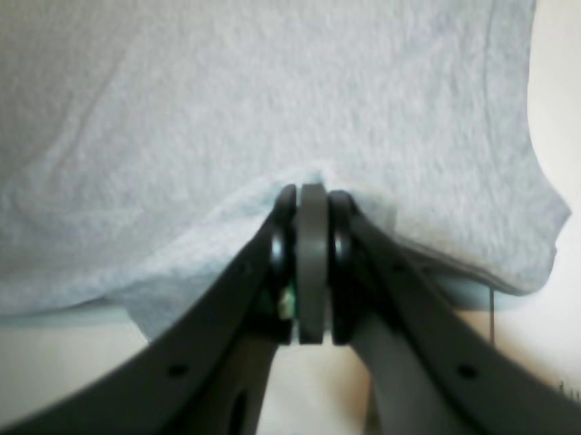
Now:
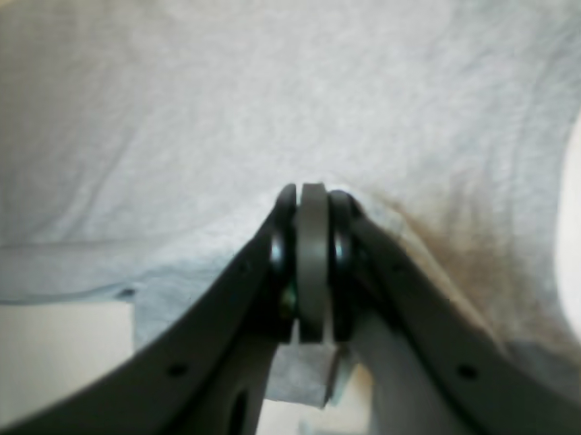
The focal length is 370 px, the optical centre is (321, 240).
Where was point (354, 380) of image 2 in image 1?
hidden
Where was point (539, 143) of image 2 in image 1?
[510, 20]
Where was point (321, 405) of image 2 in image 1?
hidden
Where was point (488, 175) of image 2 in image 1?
[467, 54]
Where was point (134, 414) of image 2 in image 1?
on the gripper
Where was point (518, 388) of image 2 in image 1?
on the gripper
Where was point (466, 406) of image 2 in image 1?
on the gripper
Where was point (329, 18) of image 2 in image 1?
out of view
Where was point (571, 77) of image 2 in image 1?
out of view
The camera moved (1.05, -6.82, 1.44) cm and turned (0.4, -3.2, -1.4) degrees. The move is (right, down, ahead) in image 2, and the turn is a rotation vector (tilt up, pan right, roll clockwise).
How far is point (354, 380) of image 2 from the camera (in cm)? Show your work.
In image 1: hidden, so can't triangulate
Estimated depth ≈ 21.6 cm
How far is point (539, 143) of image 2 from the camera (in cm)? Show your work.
In image 1: (510, 20)
Lens distortion: small
With the camera's turn undone = (510, 20) rotated by (-0.4, 3.2, 1.4) degrees = (542, 22)
Parallax in y = 22 − 143 = -121 px
Pixels from centre = 22 − 240 = -218 px
Depth = (focal length × move down − pixels from centre × move ahead) / parallax = (370 × (-6.82) − (-218) × 1.44) / (-121) = (-2523.4 − (-313.92)) / (-121) = -2209.48 / (-121) = 18.3 cm
